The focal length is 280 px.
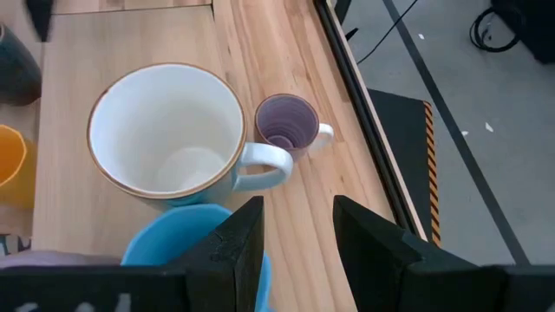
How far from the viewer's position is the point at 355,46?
168.4cm

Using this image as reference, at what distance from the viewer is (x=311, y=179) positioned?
1.500 feet

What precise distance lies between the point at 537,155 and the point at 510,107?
0.31m

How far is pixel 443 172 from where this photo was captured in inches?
56.30

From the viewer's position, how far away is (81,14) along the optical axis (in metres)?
0.34

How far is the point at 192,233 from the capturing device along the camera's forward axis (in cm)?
20.2

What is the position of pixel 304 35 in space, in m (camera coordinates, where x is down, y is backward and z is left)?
(-0.250, -0.579, -0.060)

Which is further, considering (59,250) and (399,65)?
(399,65)

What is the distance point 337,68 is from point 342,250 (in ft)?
1.69

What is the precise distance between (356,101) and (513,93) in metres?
1.80

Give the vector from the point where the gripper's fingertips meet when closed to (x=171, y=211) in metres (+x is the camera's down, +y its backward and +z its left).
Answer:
(0.016, -0.070, 0.076)

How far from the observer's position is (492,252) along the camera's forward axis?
4.286 feet

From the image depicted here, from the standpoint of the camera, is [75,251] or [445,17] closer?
[75,251]

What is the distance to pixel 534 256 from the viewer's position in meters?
1.33

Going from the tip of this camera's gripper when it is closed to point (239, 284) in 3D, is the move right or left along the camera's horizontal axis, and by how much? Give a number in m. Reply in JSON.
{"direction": "left", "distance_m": 0.019}

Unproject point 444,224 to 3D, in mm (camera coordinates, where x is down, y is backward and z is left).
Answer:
(315, -1322, -793)

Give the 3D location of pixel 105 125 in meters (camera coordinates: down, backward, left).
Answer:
(-0.019, -0.171, 0.103)

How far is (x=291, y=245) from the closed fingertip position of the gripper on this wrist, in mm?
323

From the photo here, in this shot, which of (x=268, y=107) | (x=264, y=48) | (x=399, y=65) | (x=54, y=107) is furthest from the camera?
(x=399, y=65)

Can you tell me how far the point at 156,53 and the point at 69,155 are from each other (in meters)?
0.15

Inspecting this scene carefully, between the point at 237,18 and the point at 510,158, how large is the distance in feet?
5.51

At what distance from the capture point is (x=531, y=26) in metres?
1.78

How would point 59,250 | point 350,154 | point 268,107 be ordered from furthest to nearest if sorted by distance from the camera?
point 350,154 → point 268,107 → point 59,250

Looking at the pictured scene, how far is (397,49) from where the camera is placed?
67.77 inches

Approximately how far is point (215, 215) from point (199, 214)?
0.01 meters

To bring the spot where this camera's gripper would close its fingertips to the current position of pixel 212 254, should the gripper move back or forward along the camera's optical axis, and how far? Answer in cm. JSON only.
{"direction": "back", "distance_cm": 4.5}
